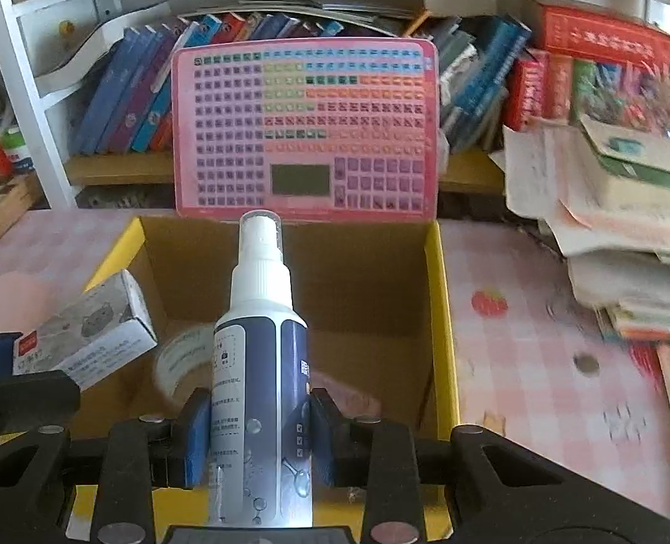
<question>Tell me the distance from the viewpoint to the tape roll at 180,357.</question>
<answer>roughly 35.8 centimetres</answer>
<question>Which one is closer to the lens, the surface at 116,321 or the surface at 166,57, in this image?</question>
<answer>the surface at 116,321</answer>
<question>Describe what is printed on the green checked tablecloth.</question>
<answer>The checked cloth is pink, not green; it has strawberries printed on it.</answer>
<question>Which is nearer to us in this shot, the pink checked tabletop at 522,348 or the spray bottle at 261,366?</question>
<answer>the spray bottle</answer>
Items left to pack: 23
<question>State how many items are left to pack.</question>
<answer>23 items</answer>
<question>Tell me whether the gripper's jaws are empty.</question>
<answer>No, they hold a bottle.</answer>
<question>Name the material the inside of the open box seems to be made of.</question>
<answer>Brown cardboard</answer>
